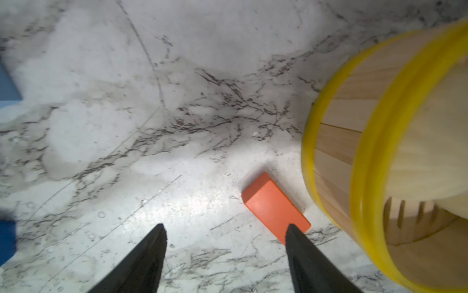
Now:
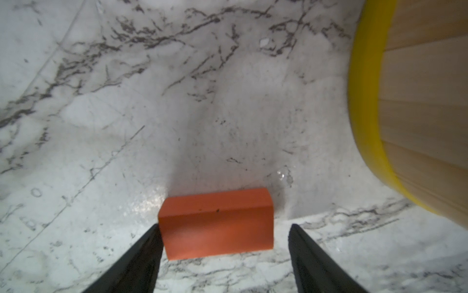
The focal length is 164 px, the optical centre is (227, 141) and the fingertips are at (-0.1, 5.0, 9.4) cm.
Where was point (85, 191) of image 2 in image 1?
[135, 214]
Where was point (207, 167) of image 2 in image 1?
[217, 201]
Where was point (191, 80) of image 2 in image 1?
[212, 151]
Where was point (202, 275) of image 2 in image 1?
[206, 276]
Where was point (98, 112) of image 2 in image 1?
[153, 166]
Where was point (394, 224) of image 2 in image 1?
[334, 241]
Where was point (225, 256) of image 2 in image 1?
[224, 262]
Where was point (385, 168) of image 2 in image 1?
[321, 207]
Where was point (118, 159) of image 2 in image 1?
[161, 195]
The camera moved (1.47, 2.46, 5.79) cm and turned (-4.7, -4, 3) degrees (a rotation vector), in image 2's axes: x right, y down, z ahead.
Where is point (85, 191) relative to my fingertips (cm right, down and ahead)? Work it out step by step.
Match in image 1: (135, 214)
Lens distortion: small
Without the rotation = (135, 214) rotated by (4.7, 4, -3) degrees = (155, 200)
Parallax in x = 155 - 85 = 70 px
Pixels from centre = 155 - 227 = -72 px
Depth = (focal length · move right - pixels from centre · move ahead) / parallax = (164 · 1.47 - (-72) · 5.79) / 70 = (241.08 - (-416.88)) / 70 = 657.96 / 70 = 9.4 cm
Right of the camera ≈ -8.1 cm
Down from the camera ≈ 2.7 cm
From the fingertips = (right, down, depth) - fingertips = (-8.1, 2.7, 9.4) - (-0.1, 5.0, 9.4) = (-8.0, -2.3, 0.0) cm
Would the fingertips close on that exact spot? no
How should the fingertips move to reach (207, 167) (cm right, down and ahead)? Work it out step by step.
Match in image 1: (217, 201)
Lens distortion: small
Without the rotation = (217, 201) rotated by (4.7, 4, -3) degrees = (231, 186)
Parallax in x = 231 - 207 = 24 px
Pixels from centre = 231 - 227 = 4 px
Depth = (focal length · move right - pixels from centre · move ahead) / parallax = (164 · 1.47 - 4 · 5.79) / 24 = (241.08 - 23.16) / 24 = 217.92 / 24 = 9.1 cm
Right of the camera = (x - centre x) · depth / focal length = (207 - 227) · 9.1 / 164 = -1.1 cm
Down from the camera = (y - centre y) · depth / focal length = (167 - 141) · 9.1 / 164 = 1.4 cm
From the fingertips = (right, down, depth) - fingertips = (-1.1, 1.4, 9.1) - (-0.1, 5.0, 9.4) = (-1.0, -3.6, -0.3) cm
Would the fingertips close on that exact spot? no
